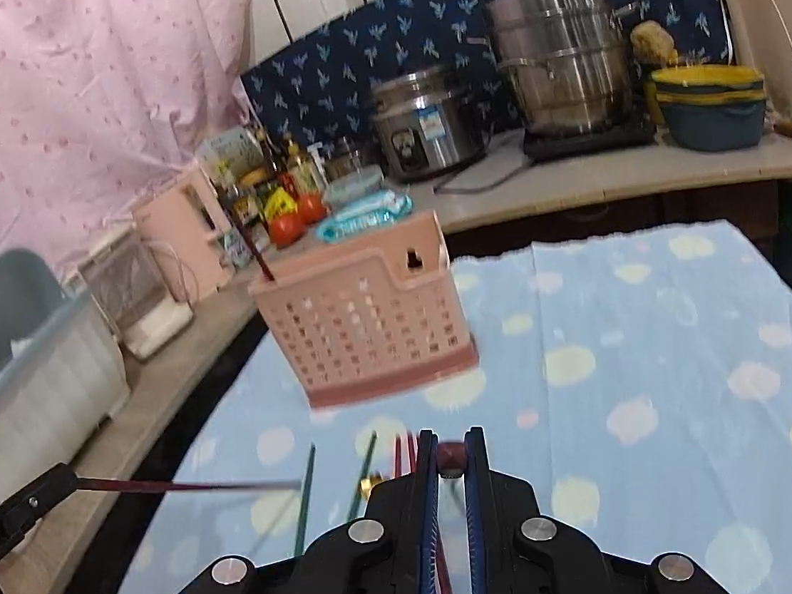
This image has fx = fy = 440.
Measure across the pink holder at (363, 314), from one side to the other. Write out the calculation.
Actual size ≈ 15.8 cm
Edges: (340, 243), (390, 393)
Size in pixels = sqrt((390 - 340)^2 + (393 - 243)^2) = 158 px
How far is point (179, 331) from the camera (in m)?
0.692
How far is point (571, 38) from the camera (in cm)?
68.4
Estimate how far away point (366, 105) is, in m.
1.202
